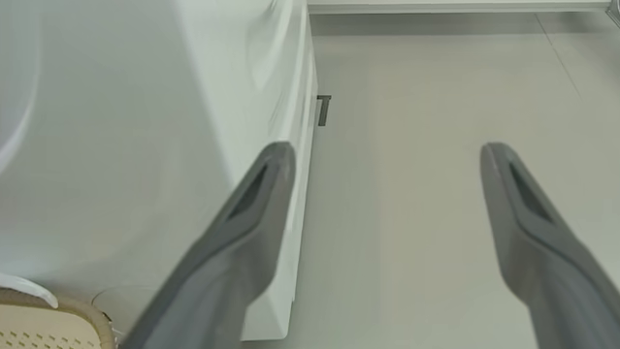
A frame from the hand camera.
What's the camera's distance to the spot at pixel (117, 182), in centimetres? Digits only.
33.5
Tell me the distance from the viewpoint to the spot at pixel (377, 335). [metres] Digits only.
0.498
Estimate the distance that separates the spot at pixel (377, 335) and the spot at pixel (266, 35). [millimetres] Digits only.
320
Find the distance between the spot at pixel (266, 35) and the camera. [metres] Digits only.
0.437
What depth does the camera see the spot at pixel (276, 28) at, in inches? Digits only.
18.7
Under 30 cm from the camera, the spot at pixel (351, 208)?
No.
